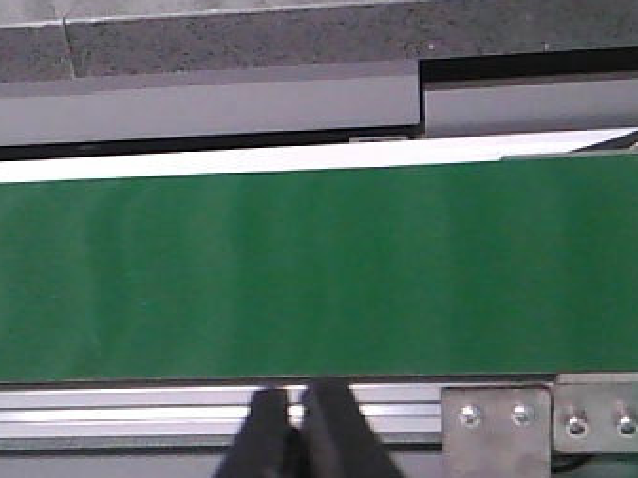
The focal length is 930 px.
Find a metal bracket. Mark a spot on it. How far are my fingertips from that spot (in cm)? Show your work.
Where the fingertips would meet: at (316, 456), depth ≈ 11.7 cm
Metal bracket: at (494, 425), depth ≈ 29.4 cm
Forward = object depth - fingertip depth = 29.4 - 11.7 = 17.7 cm
Right of the fingertips ≈ 6.1 cm
Down from the fingertips ≈ 3.9 cm
Straight-line distance = √(forward² + right² + down²) = √(17.7² + 6.1² + 3.9²) = 19.1 cm
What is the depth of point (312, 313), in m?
0.331
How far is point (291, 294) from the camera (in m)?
0.343
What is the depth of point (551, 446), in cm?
29.7
